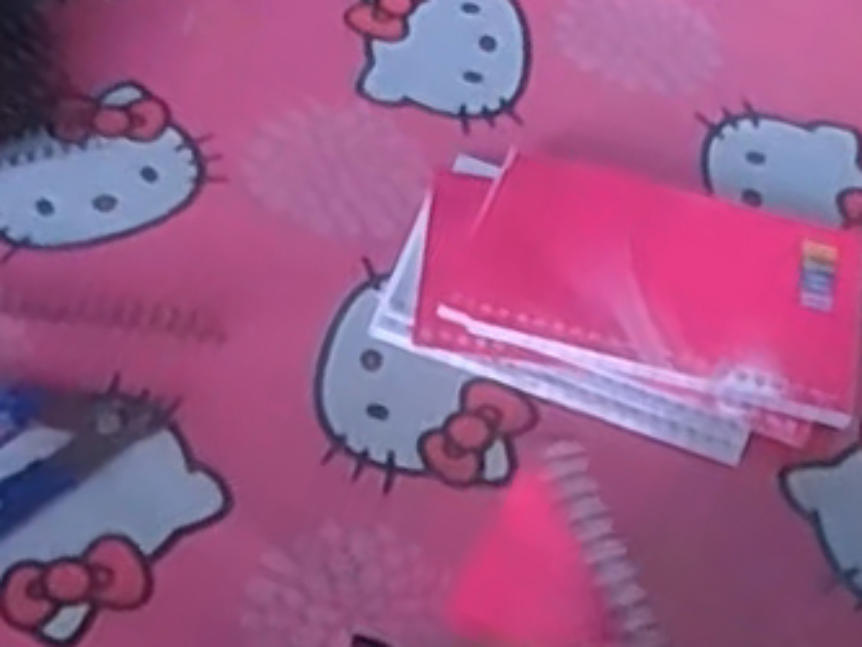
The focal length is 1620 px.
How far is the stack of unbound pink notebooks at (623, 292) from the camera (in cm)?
57.1
